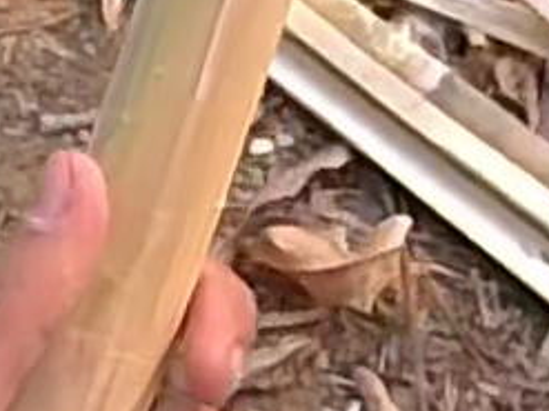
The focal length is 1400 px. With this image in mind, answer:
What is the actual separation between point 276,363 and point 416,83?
187mm

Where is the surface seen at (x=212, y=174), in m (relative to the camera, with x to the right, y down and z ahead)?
(-0.012, -0.006, 0.271)

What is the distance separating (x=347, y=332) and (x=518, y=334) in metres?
0.090

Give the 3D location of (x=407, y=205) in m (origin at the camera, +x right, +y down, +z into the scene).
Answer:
(0.074, 0.000, 0.799)

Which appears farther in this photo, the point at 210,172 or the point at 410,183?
the point at 410,183

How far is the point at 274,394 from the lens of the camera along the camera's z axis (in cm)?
74.6

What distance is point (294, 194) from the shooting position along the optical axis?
0.802 metres

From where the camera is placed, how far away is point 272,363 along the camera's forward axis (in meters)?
0.753

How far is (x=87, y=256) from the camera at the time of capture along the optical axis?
10.05 inches

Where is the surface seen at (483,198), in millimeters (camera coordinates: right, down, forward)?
(115, -4, 799)

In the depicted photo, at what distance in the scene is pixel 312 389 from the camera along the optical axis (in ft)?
2.465

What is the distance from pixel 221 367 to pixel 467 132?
1.840 ft

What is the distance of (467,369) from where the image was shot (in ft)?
2.486

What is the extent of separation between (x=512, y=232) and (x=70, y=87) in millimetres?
265

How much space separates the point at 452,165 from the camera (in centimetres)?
80.8

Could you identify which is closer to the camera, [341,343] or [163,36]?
[163,36]

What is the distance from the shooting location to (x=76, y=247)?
0.830 ft

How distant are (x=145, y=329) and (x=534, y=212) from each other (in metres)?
0.550

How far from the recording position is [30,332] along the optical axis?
9.81 inches

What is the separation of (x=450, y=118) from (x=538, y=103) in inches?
2.37
